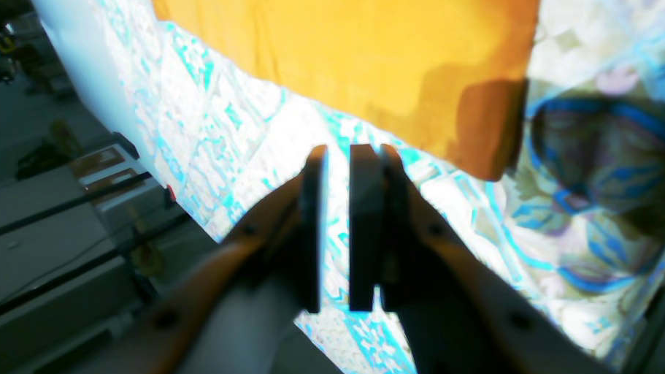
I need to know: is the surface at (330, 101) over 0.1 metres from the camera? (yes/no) yes
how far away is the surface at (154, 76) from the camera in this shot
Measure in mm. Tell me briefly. The estimated depth of the surface at (154, 76) from the camera is 568 millimetres.
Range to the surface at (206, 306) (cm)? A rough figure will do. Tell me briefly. From the lens, the surface at (206, 306) is about 7 centimetres away.
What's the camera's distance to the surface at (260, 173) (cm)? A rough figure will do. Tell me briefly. Relative to the camera, the surface at (260, 173) sits at a depth of 42 centimetres.
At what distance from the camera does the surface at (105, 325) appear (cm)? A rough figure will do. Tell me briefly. Looking through the camera, the surface at (105, 325) is about 253 centimetres away.
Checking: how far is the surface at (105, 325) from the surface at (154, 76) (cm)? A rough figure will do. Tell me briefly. The 3D distance between the surface at (105, 325) and the surface at (154, 76) comes to 250 centimetres.
